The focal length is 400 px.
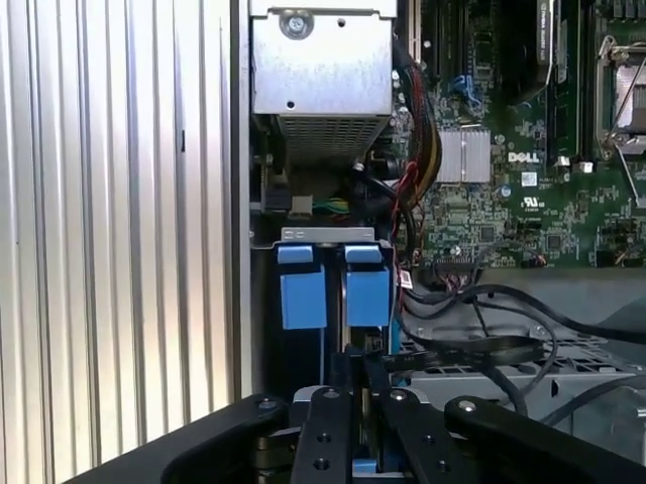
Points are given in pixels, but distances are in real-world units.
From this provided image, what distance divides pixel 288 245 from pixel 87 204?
231 millimetres

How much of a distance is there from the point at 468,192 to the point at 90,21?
0.344 metres

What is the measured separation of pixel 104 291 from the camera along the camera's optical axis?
13.03 inches

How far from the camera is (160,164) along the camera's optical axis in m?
0.334

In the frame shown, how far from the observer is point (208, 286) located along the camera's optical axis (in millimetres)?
339

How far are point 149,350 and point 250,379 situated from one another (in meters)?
0.197

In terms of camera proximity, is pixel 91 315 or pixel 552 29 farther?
pixel 91 315

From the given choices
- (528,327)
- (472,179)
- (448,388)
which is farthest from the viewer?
(528,327)

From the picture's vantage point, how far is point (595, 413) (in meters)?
0.237

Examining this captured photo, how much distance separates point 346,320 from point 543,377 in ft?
0.506

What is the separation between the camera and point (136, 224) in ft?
1.091

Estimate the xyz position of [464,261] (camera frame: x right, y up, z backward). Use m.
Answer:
(0.118, -0.012, -0.330)

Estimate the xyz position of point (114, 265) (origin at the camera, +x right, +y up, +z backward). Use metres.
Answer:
(-0.173, -0.015, -0.331)

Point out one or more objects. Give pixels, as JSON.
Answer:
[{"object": "flat black disk wire", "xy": [485, 347]}]

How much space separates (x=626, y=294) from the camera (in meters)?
0.350

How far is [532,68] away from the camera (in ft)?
0.867

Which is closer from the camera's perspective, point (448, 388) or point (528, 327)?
point (448, 388)

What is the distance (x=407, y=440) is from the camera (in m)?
0.084
